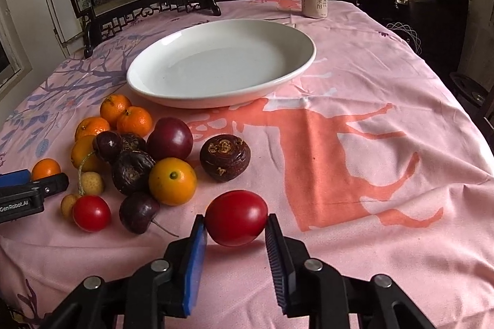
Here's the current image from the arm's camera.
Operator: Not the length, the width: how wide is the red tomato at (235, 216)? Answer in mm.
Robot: 31 millimetres
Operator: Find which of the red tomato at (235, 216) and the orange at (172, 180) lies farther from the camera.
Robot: the orange
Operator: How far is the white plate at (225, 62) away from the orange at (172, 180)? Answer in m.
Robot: 0.22 metres
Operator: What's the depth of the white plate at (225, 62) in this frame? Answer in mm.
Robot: 311 millimetres
